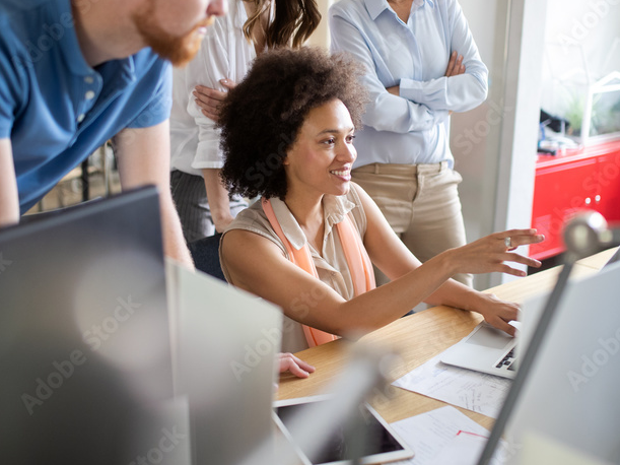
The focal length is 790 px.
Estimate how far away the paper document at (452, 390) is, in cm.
146.0
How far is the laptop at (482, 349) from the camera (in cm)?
161.0
